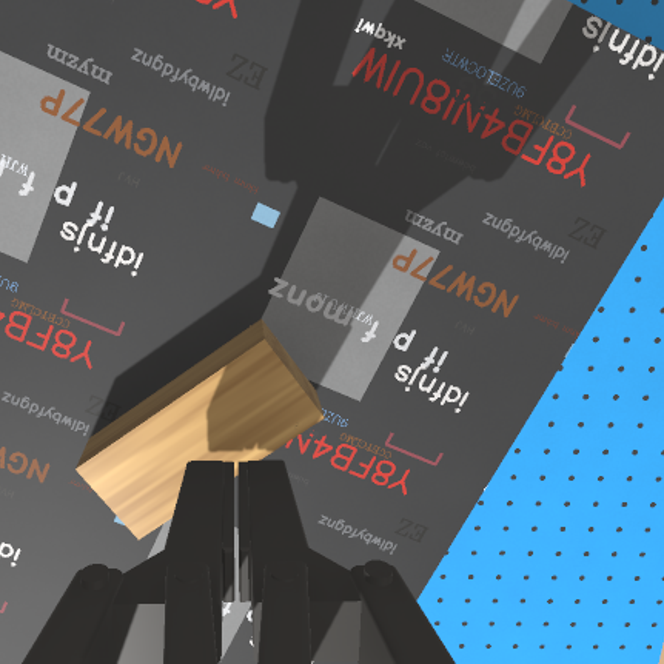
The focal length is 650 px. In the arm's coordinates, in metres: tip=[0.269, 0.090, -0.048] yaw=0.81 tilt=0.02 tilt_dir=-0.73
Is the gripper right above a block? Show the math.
Block: at (199, 422)
Spot straight below the gripper: (235, 464)
Gap right in the image ≈ -0.009 m
Gap up in the image ≈ 0.011 m
Image right, in the arm's axes = (cos(yaw), sin(yaw)) = (cos(0.81), sin(0.81)) = (0.689, 0.724)
Image up, in the arm's axes = (-sin(yaw), cos(yaw)) = (-0.724, 0.689)
Move = gap right × image right + gap up × image up = -0.009 × (0.689, 0.724) + 0.011 × (-0.724, 0.689) = (-0.014, 0.001) m
Target = tip + move = (0.269, 0.090) + (-0.014, 0.001) = (0.255, 0.091) m
Distance to move = √((-0.014)² + 0.001²) = 0.014 m
Lined up (within 0.02 m)? 0.014 < 0.02, so yes
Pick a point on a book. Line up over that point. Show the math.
Book: at (196, 211)
Spot straight below the gripper: (235, 464)
Gap right in the image ≈ -0.009 m
Gap up in the image ≈ 0.058 m
Image right, in the arm's axes = (cos(yaw), sin(yaw)) = (cos(0.81), sin(0.81)) = (0.689, 0.724)
Image up, in the arm's axes = (-sin(yaw), cos(yaw)) = (-0.724, 0.689)
Move = gap right × image right + gap up × image up = -0.009 × (0.689, 0.724) + 0.058 × (-0.724, 0.689) = (-0.048, 0.033) m
Target = tip + move = (0.269, 0.090) + (-0.048, 0.033) = (0.221, 0.123) m
Distance to move = √((-0.048)² + 0.033²) = 0.058 m
Lined up already (within 0.02 m)? 0.058 ≥ 0.02, so no
